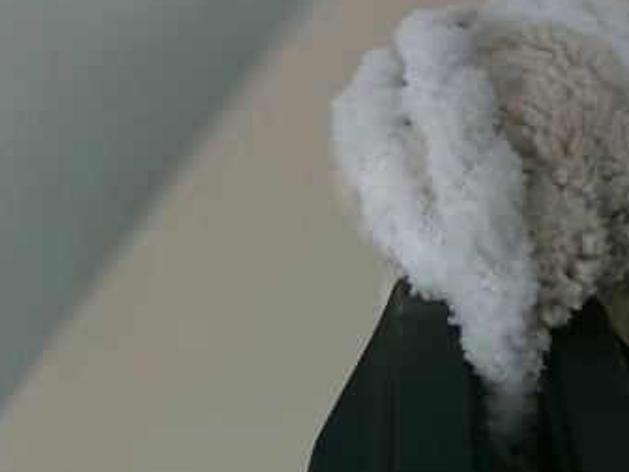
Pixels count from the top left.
1. Give me the range from the camera to the towel near (628, 126). In cm, please. Tell me briefly.
The towel near (628, 126) is at a depth of 7.4 cm.
2. Give me the range from the camera to point (382, 195). In cm, please. Tell me briefly.
Point (382, 195) is at a depth of 7.7 cm.
3. Give me the range from the camera to point (596, 147). In cm, please. Tell me briefly.
Point (596, 147) is at a depth of 7.4 cm.
4. Give me the range from the camera to point (459, 85). In cm, please. Tell me briefly.
Point (459, 85) is at a depth of 7.8 cm.
5. Give me the range from the camera to point (438, 77). In cm, please. Tell me briefly.
Point (438, 77) is at a depth of 7.9 cm.
